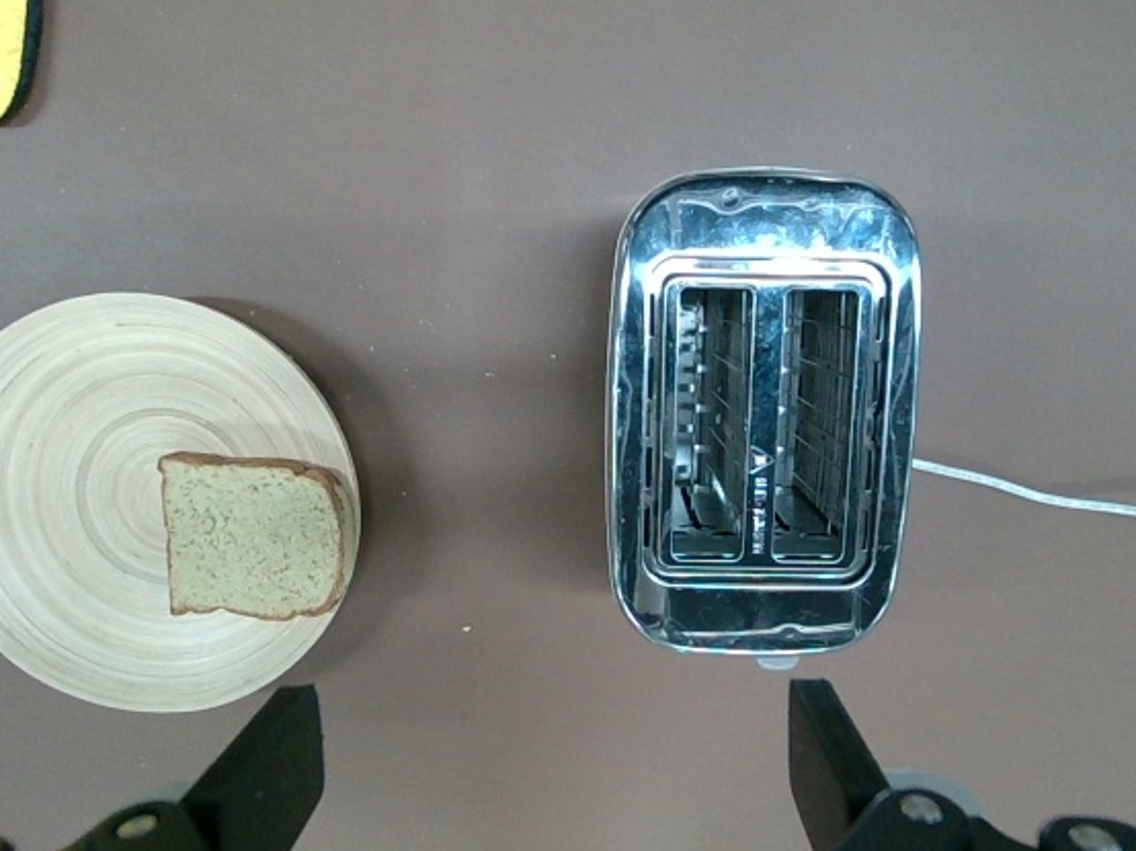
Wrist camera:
Q1. Is the toaster at <765, 437>'s width under 11 centimetres? Yes or no?
A1. No.

Q2. I need the length of the toaster at <765, 437>. Give it in centimetres.
A2. 24.5

Q3. Give me the depth of the toaster at <765, 437>. Give it in centimetres.
A3. 39.9

